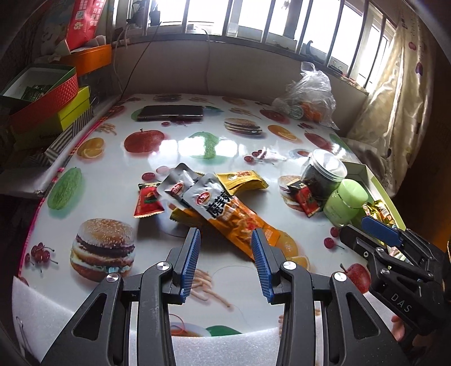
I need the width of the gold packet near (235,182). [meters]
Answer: Something like 0.029 meters.
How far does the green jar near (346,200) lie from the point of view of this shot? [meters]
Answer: Somewhere near 0.202 meters.
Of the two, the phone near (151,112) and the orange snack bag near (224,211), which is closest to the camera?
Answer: That would be the orange snack bag.
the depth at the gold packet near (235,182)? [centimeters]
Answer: Approximately 22.7 centimeters.
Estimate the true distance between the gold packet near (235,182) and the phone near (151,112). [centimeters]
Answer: Best guess: 30.4 centimeters.
